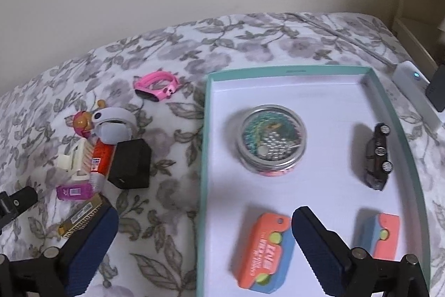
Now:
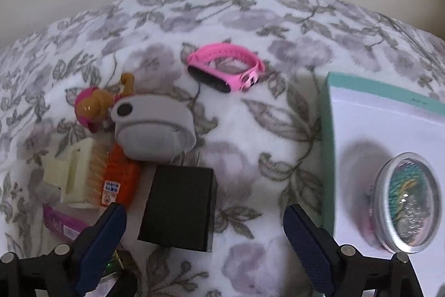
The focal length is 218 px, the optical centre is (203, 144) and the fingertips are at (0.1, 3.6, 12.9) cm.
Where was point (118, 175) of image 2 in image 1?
[99, 154]
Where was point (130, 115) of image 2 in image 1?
[100, 118]
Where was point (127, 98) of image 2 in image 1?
[98, 110]
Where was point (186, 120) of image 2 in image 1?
[131, 118]
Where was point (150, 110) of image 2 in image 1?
[110, 114]
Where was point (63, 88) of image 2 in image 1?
[62, 117]
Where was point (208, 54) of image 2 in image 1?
[146, 81]
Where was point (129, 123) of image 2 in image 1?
[100, 123]
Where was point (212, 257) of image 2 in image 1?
[150, 190]
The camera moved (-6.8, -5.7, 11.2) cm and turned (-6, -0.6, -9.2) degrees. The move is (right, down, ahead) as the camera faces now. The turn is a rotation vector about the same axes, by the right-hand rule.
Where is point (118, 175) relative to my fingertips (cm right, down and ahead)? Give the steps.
Match in image 1: (99, 154)
Lens distortion: small
Corrected for the turn = (99, 154) rotated by (6, 0.6, 9.2) degrees = (103, 115)
Parallax in y = 115 - 175 = -60 px
Pixels from centre = 115 - 144 = -29 px
Depth = (focal length · move down - pixels from centre · move ahead) / parallax = (218 · (-5.7) - (-29) · 11.2) / (-60) = (-1242.6 - (-324.8)) / (-60) = -917.8 / (-60) = 15.3 cm
Right of the camera ≈ -6.3 cm
Down from the camera ≈ 2.3 cm
From the fingertips = (right, down, depth) - fingertips = (-6.3, 2.3, 15.3) - (0.1, 3.6, 12.9) = (-6.4, -1.3, 2.4) cm
Between the fingers? no
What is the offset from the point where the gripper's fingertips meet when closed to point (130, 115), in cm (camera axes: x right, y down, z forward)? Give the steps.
Match in image 1: (100, 118)
Lens distortion: too large to triangulate
Estimated depth ≈ 11.7 cm
Right of the camera ≈ -4.1 cm
Down from the camera ≈ -1.6 cm
From the fingertips = (right, down, depth) - fingertips = (-4.1, -1.6, 11.7) - (0.1, 3.6, 12.9) = (-4.2, -5.2, -1.2) cm
Between the fingers? no
